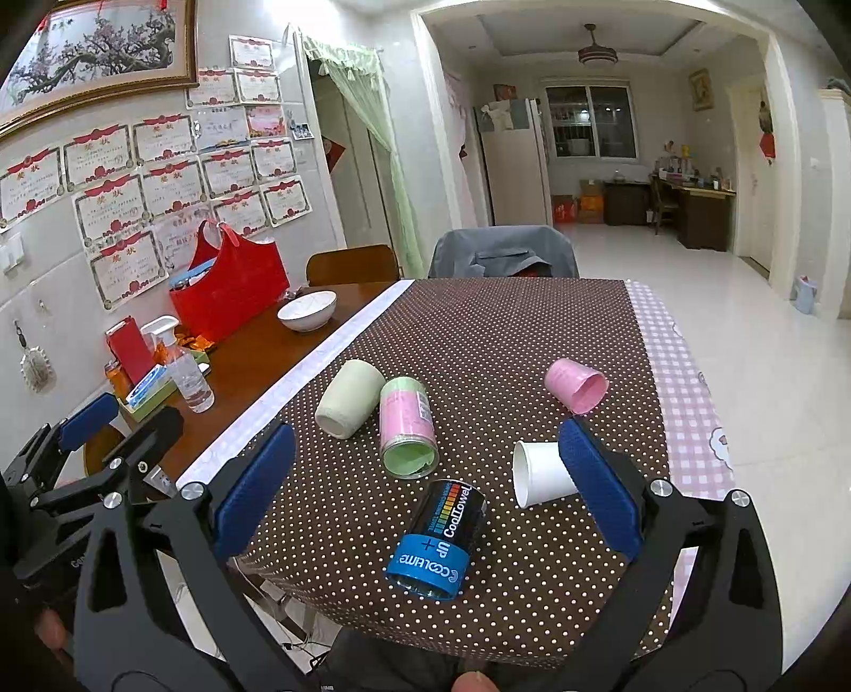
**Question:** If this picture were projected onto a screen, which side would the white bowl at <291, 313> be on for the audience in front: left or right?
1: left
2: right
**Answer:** 1

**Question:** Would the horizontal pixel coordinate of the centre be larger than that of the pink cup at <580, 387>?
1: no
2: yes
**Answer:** 1

